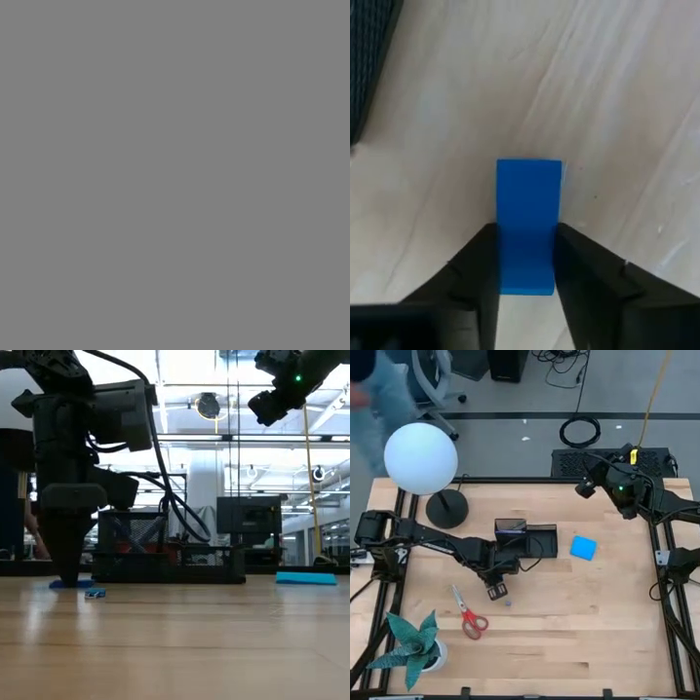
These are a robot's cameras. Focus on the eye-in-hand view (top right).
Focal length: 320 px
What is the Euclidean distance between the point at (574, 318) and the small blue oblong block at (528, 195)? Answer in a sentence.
The direct distance between the point at (574, 318) and the small blue oblong block at (528, 195) works out to 0.036 m.
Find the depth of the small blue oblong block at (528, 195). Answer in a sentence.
The range from the camera to the small blue oblong block at (528, 195) is 0.098 m.
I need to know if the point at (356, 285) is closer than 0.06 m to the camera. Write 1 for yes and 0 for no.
0
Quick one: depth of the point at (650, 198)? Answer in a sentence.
The point at (650, 198) appears at a camera distance of 0.105 m.
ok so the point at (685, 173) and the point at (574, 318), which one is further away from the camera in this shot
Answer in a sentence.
Between the point at (685, 173) and the point at (574, 318), the one lying at greater depth is the point at (685, 173).
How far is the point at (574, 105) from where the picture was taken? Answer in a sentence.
The depth of the point at (574, 105) is 0.097 m.
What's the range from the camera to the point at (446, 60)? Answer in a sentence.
The distance between the lens and the point at (446, 60) is 0.092 m.
